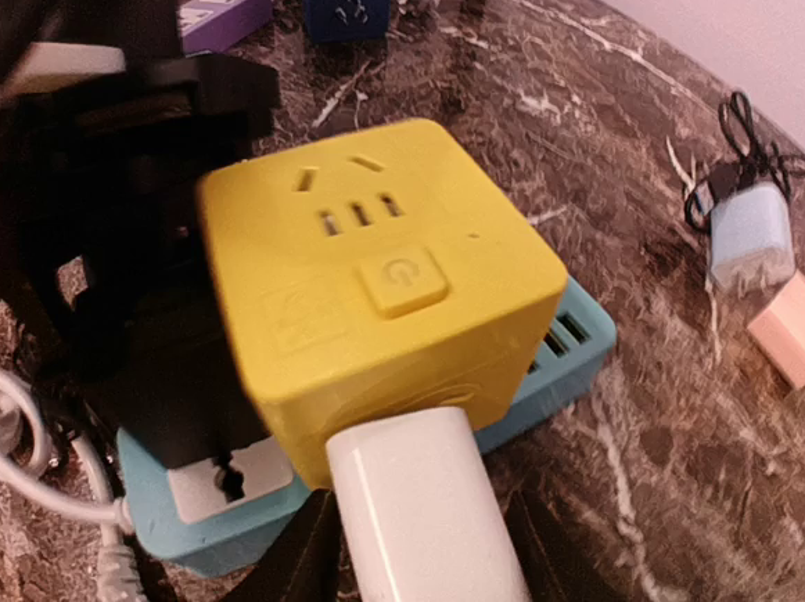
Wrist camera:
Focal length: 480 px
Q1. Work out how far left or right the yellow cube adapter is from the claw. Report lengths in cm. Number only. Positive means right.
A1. -0.6

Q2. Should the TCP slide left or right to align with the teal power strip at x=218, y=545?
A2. left

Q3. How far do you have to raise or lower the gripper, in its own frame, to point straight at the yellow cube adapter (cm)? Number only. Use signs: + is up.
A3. +5.3

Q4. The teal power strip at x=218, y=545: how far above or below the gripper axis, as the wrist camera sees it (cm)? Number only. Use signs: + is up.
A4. -2.2

